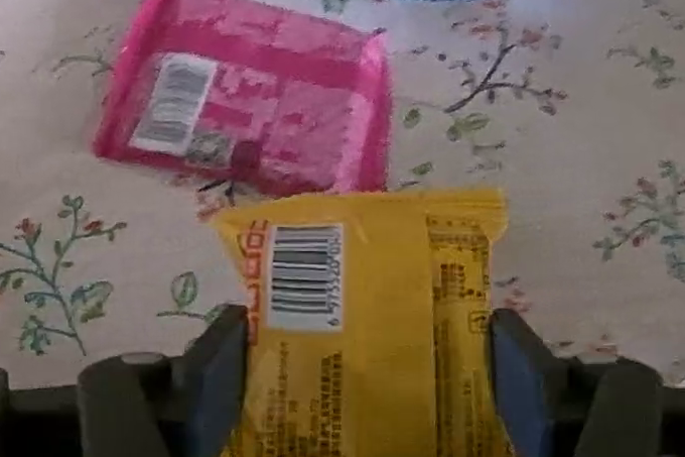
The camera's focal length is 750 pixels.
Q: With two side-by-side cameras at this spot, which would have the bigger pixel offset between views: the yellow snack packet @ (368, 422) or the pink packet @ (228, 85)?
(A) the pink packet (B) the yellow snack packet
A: B
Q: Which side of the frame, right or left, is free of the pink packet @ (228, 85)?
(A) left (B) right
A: B
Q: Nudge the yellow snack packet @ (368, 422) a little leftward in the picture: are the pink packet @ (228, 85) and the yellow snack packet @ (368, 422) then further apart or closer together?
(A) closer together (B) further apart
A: A
